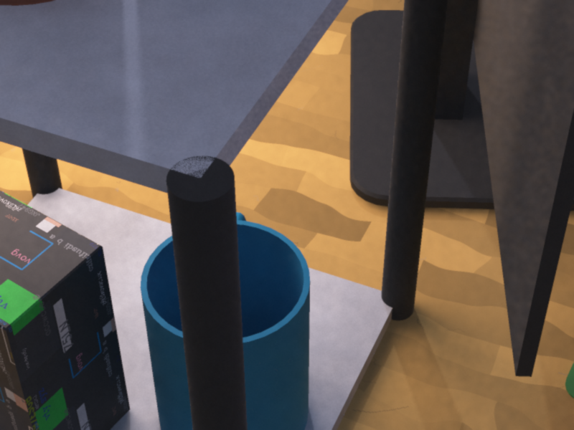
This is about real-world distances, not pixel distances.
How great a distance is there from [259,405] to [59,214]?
0.794 feet

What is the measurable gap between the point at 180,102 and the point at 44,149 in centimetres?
4.6

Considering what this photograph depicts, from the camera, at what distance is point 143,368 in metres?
0.652

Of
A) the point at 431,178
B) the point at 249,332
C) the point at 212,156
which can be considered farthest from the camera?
the point at 431,178

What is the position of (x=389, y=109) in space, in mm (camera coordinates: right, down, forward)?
(73, -76, 820)

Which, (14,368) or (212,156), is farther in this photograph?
(14,368)

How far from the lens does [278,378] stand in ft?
1.834

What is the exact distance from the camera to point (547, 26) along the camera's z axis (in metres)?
0.509

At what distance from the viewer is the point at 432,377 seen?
0.660 metres

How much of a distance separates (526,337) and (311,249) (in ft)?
0.701

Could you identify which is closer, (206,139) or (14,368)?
(206,139)

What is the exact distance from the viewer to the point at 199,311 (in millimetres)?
371

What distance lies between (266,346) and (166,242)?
3.14 inches

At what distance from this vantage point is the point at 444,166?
77.6cm

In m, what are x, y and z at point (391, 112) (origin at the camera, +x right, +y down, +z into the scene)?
(0.075, -0.074, 0.818)

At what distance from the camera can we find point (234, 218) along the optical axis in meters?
0.352

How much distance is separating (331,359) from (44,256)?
19.5 cm

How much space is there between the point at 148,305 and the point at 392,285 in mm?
180

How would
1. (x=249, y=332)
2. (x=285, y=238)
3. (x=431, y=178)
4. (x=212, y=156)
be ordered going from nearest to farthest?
(x=212, y=156)
(x=285, y=238)
(x=249, y=332)
(x=431, y=178)

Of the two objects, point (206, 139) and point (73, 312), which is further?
point (73, 312)

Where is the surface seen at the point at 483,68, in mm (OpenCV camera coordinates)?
(123, -92, 716)

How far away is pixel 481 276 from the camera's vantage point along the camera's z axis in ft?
2.350

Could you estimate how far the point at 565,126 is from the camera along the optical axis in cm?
46.6
